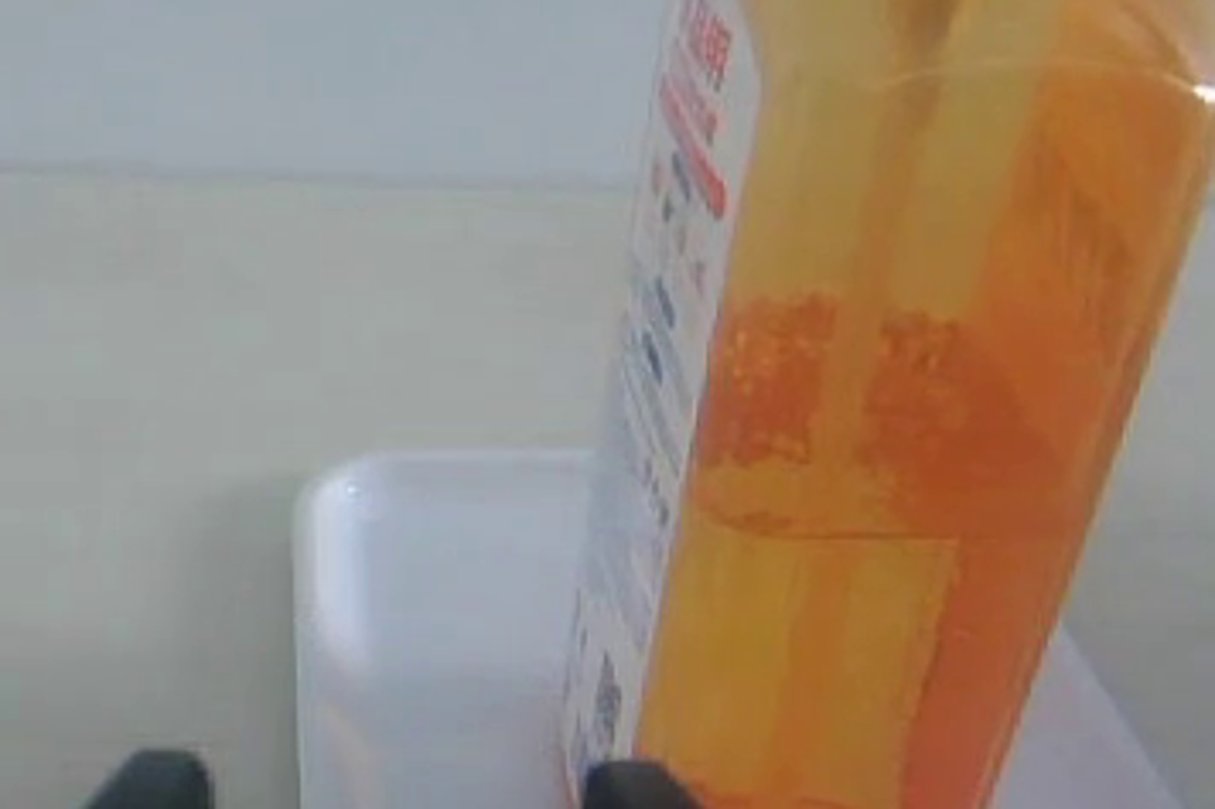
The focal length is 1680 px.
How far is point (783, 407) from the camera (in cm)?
27.6
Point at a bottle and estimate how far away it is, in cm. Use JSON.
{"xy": [943, 104], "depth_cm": 24.9}
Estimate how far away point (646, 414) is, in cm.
31.2
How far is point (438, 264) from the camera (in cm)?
62.9
